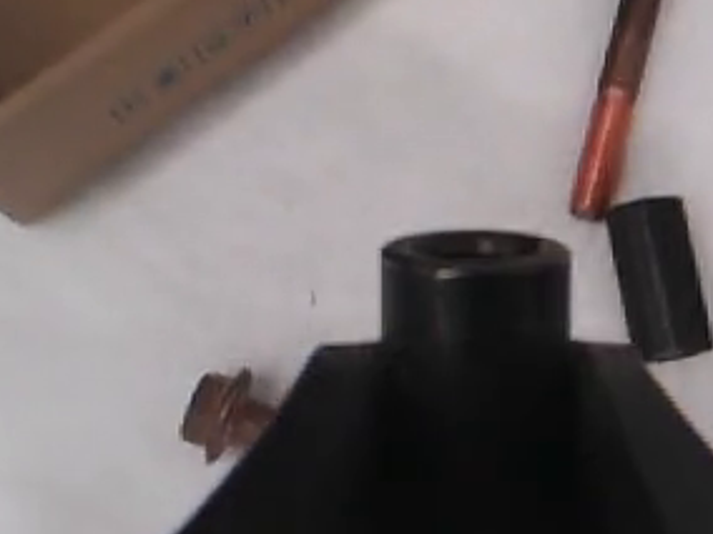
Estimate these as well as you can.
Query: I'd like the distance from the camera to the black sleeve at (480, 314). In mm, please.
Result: 106 mm
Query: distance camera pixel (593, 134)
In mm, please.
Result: 256 mm
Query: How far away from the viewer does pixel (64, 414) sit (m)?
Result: 0.266 m
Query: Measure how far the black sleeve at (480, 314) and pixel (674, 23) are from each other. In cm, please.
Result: 18.2 cm
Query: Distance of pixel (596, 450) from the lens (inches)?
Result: 3.9 in
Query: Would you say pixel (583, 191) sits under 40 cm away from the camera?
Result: yes
